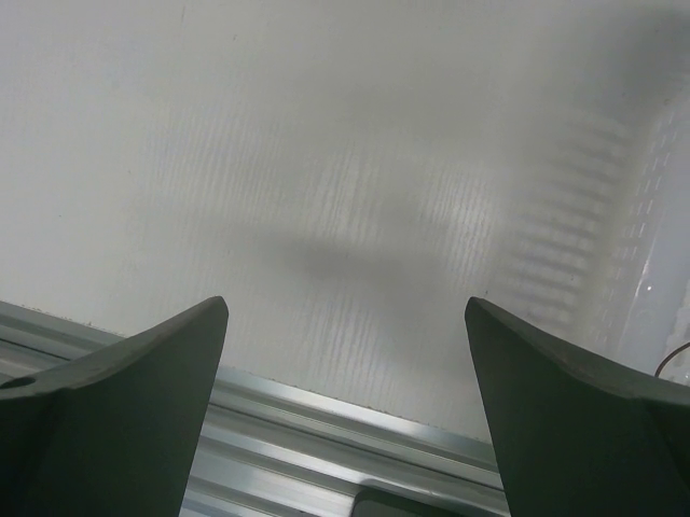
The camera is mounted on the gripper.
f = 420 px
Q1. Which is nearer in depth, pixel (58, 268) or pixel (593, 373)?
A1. Pixel (593, 373).

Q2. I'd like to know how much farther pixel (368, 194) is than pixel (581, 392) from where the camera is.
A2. Roughly 17.6 centimeters.

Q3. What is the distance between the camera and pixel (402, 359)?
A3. Roughly 25.9 centimeters.

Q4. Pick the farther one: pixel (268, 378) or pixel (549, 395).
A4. Pixel (268, 378).

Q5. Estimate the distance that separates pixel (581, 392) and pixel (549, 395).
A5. Roughly 1.3 centimeters.

